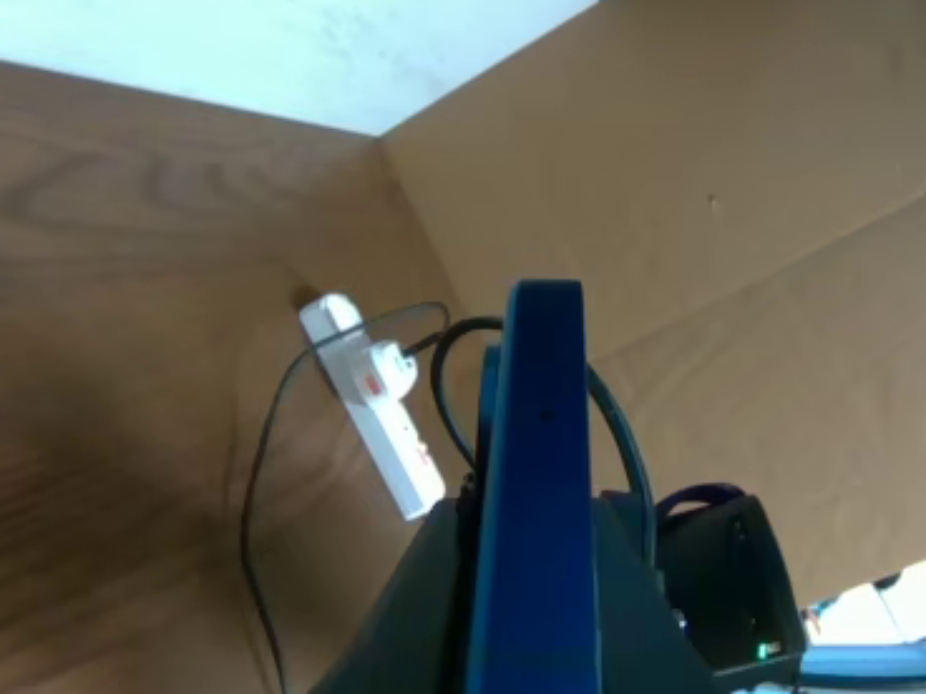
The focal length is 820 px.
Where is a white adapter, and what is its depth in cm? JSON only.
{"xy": [373, 375], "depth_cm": 67.4}
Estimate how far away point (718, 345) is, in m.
1.032
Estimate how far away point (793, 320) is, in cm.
100.6
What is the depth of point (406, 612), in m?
0.067
